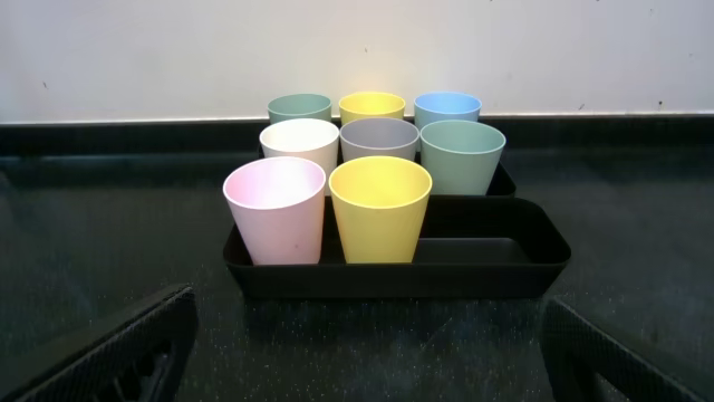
how far away is pixel (93,202) from the camera in this shot
[mm] Answer in a sentence.

From the viewpoint of this photo, pixel (93,202) is 414 millimeters away.

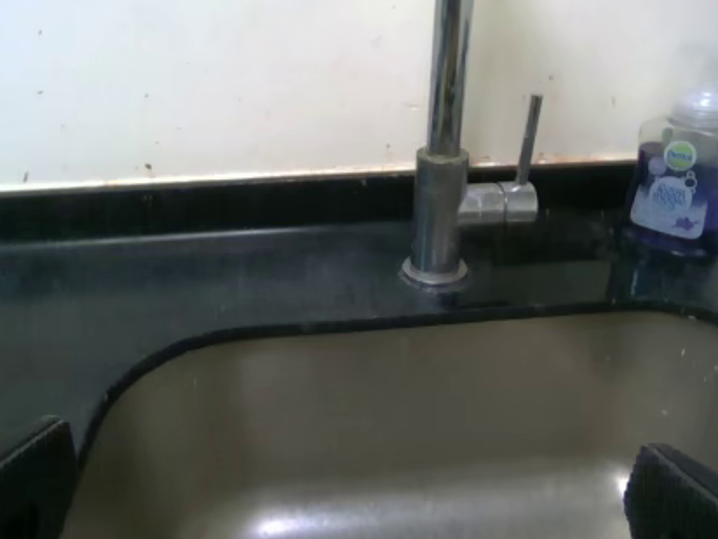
how far away is pixel (410,63) from the camera in this shot
[mm] Answer in a sentence.

From the viewpoint of this photo, pixel (410,63) is 466 millimeters away.

